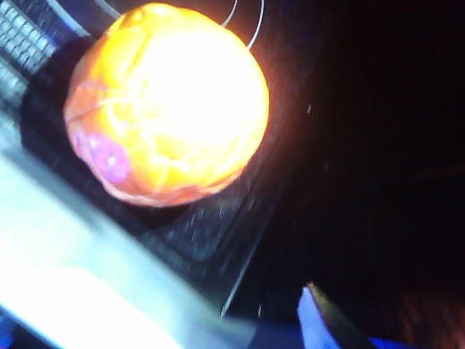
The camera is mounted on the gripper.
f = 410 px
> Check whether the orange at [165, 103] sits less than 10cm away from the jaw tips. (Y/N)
Y
